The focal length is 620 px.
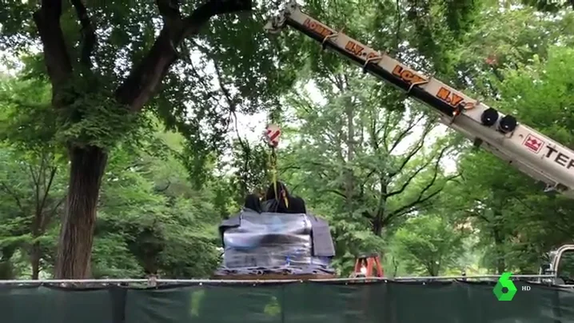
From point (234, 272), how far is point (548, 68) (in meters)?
10.1

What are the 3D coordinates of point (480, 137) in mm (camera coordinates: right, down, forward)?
(3072, -388, 9914)

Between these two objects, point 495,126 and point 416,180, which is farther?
point 416,180

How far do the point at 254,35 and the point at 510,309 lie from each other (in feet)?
30.8

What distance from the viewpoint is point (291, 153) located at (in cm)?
2495

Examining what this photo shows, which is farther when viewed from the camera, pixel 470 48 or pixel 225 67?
pixel 470 48

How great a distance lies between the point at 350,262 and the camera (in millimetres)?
21344

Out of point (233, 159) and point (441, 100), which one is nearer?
point (441, 100)

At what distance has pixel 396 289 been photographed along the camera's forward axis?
638cm

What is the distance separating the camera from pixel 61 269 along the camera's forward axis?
10641 millimetres

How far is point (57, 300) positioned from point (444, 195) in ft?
63.6

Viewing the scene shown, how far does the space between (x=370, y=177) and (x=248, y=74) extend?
10167 mm

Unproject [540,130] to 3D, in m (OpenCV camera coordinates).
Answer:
(5.66, -0.69, 13.94)

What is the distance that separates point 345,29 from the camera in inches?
547

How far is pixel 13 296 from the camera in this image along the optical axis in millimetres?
5922

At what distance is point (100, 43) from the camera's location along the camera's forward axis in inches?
524

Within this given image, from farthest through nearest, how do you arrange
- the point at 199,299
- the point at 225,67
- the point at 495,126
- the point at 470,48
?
the point at 470,48, the point at 225,67, the point at 495,126, the point at 199,299

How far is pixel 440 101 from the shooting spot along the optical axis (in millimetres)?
10148

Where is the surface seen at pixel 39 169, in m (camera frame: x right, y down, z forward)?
(-8.10, 0.25, 20.39)

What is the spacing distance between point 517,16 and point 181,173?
43.6ft

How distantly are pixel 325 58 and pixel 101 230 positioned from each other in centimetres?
989

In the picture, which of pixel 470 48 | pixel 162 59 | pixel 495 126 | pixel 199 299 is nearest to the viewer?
pixel 199 299

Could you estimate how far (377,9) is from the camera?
14.3m
